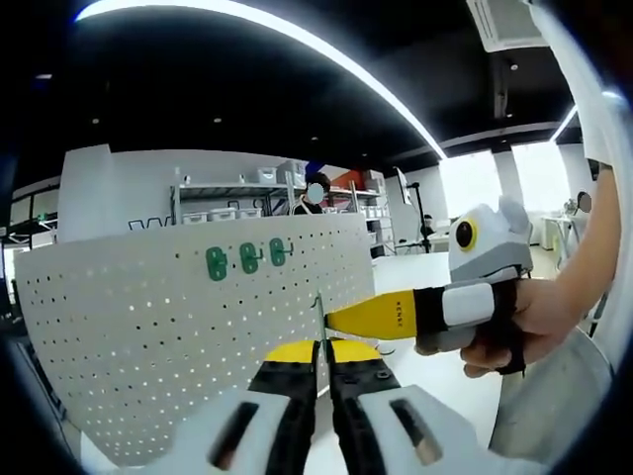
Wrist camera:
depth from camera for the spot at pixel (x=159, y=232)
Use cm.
It's 20.2 centimetres away.

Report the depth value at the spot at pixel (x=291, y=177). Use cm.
I'd estimate 282.8 centimetres.

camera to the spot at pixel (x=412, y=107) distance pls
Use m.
That's 2.725 metres.

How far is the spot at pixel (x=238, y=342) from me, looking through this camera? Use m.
It's about 0.263 metres away.

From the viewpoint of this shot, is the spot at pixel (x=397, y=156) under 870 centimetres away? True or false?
True

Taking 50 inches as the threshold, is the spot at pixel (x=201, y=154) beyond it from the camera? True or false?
True

